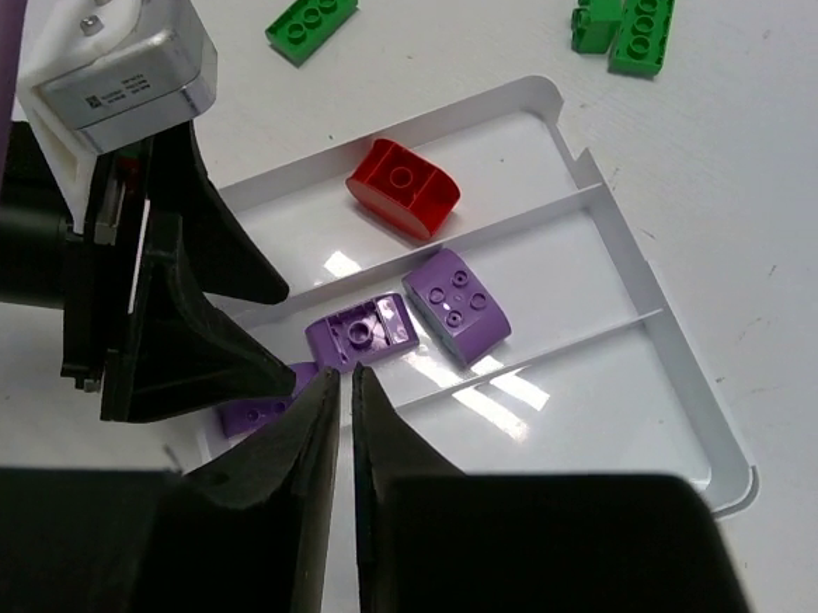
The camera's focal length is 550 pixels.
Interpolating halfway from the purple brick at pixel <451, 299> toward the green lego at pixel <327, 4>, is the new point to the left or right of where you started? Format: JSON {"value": "left"}
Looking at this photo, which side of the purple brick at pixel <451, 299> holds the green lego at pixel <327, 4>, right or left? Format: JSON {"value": "left"}
